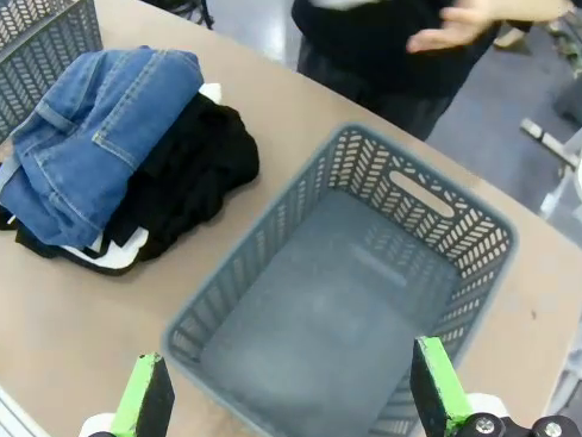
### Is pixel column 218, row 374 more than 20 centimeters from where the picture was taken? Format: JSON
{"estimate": true}

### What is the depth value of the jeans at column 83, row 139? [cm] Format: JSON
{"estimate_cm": 40.5}

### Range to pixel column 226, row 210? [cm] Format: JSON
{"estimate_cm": 53.0}

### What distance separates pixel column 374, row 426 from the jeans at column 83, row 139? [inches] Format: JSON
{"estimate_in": 16.8}

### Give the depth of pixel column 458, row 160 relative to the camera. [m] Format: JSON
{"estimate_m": 1.679}

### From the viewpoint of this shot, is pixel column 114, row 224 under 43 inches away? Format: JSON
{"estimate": true}

